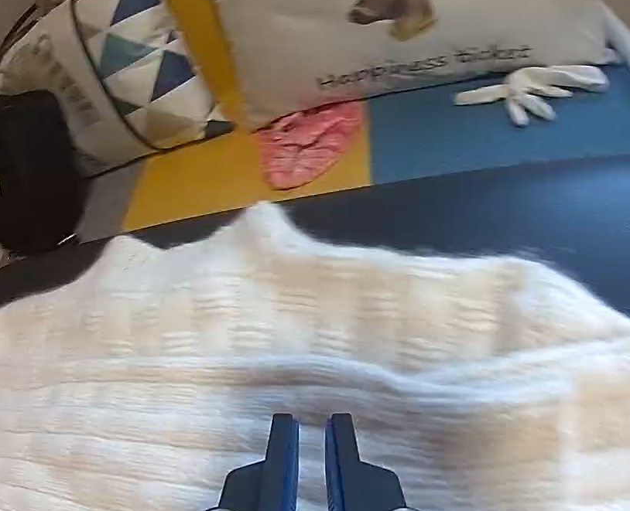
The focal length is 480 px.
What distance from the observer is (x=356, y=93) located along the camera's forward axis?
60.5 cm

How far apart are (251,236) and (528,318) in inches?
5.40

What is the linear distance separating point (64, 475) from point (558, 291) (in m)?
0.219

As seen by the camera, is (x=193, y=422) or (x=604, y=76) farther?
(x=604, y=76)

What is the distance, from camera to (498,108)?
534 millimetres

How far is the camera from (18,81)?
0.661m

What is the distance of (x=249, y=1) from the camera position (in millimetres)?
551

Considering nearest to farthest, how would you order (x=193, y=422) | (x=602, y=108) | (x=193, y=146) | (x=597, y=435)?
1. (x=597, y=435)
2. (x=193, y=422)
3. (x=602, y=108)
4. (x=193, y=146)

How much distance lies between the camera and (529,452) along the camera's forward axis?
0.402 feet

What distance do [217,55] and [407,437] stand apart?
678 mm

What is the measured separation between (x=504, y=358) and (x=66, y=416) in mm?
192

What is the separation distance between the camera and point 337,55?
1.849 ft

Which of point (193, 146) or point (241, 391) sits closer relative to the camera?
point (241, 391)

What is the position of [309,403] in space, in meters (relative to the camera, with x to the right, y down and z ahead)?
(-0.002, 0.052, 0.162)

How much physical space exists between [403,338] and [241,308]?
77 mm

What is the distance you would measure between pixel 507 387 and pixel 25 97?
0.769 m

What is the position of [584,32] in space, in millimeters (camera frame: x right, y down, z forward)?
(342, -293, 490)

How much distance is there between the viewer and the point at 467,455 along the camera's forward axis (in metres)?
0.130

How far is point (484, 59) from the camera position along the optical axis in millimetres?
538

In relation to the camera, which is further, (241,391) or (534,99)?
(534,99)

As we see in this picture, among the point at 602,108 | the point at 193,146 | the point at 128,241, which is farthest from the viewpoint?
the point at 193,146

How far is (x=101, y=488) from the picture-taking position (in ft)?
0.544

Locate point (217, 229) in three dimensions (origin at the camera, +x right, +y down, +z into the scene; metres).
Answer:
(-0.052, -0.014, 0.251)
